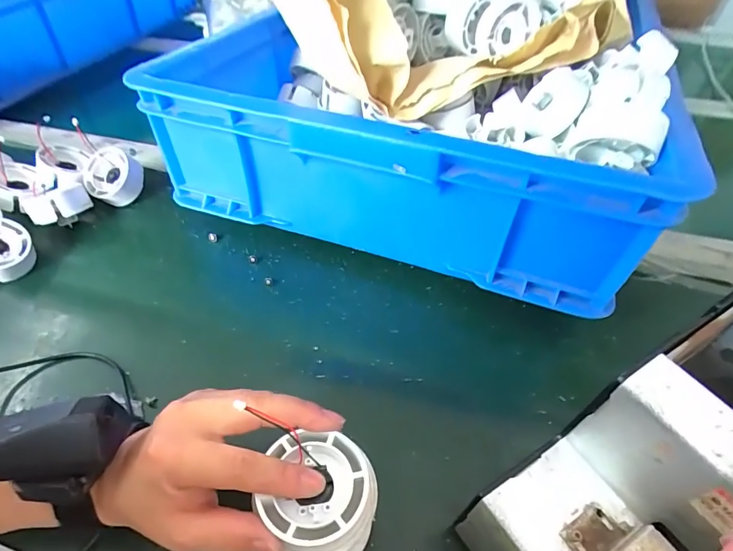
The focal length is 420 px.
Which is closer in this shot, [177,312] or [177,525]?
[177,525]

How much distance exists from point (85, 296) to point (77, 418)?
0.229 m

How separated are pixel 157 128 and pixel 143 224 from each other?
0.116 m

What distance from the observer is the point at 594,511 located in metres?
0.192

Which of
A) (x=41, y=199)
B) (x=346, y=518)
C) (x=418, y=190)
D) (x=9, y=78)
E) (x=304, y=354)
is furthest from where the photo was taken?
(x=9, y=78)

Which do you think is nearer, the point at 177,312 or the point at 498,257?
the point at 498,257

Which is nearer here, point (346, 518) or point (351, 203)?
point (346, 518)

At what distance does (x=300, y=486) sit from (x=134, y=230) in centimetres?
35.5

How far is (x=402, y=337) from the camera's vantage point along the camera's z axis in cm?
35.3

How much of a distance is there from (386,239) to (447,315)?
8.4 centimetres

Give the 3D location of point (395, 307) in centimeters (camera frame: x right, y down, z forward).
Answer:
(2.5, 2.9, 37.2)

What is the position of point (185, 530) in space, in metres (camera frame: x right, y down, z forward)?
(-0.085, 0.119, 0.186)

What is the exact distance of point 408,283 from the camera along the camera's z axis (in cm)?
38.9

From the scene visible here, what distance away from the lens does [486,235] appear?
32.2 cm

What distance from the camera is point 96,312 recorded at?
37.0 centimetres

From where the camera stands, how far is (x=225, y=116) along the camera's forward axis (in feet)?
1.069

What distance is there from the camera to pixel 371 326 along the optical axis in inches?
14.02

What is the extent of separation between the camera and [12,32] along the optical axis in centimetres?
60.2

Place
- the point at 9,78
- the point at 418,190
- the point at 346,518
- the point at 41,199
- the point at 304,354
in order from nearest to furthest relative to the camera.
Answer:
the point at 346,518 → the point at 418,190 → the point at 304,354 → the point at 41,199 → the point at 9,78

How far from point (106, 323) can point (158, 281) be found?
56 millimetres

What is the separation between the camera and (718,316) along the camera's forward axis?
193 millimetres

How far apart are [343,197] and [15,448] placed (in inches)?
10.10

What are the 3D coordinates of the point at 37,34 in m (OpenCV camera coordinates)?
(-0.463, -0.336, 0.606)
